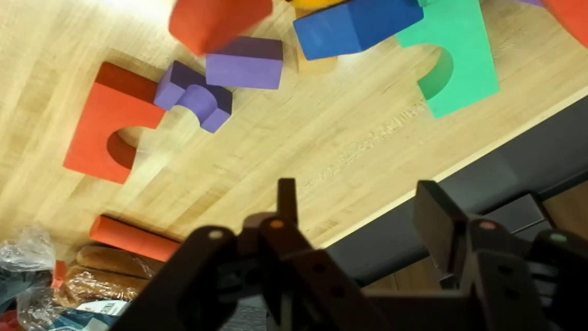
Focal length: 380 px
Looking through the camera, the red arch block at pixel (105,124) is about 42.8 centimetres away.
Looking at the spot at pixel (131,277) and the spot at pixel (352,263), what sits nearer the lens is the spot at pixel (131,277).
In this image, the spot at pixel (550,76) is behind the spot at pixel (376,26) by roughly 17.7 centimetres.
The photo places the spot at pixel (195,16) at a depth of 36.5 centimetres.
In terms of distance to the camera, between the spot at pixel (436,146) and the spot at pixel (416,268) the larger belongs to the spot at pixel (416,268).
